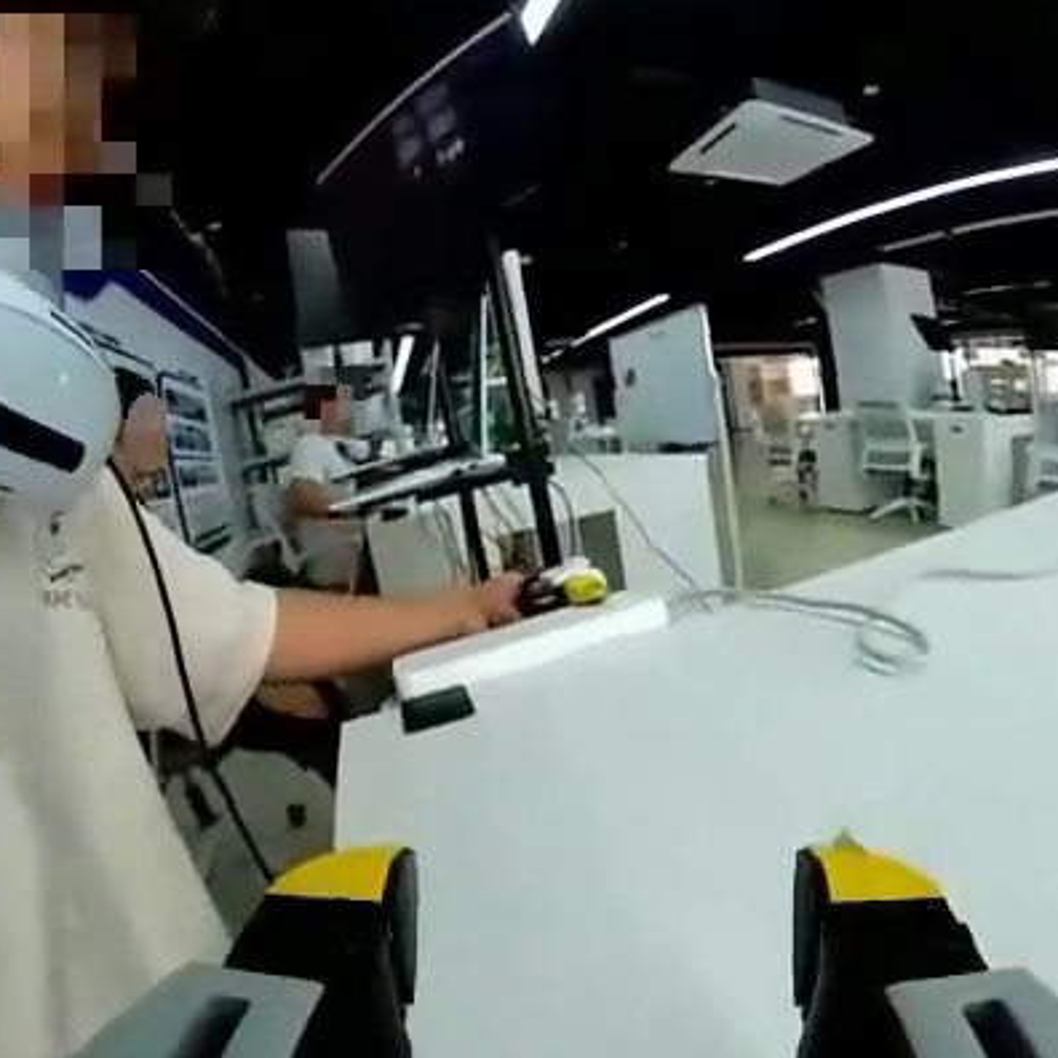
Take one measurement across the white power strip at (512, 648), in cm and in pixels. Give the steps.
Real size ≈ 22.8 cm
Endpoints: (396, 683), (668, 603)
Size in pixels = √((668 - 396)² + (683 - 603)²) = 284 px
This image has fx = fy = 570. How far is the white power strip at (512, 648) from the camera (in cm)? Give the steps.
Depth = focal length · real size / size in pixels = 570 · 22.8 / 284 = 45.8 cm
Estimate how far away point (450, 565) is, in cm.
173.0
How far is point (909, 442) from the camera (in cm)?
317.4
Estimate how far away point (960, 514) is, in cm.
297.1
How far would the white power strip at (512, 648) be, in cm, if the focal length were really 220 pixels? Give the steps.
Depth = focal length · real size / size in pixels = 220 · 22.8 / 284 = 17.7 cm
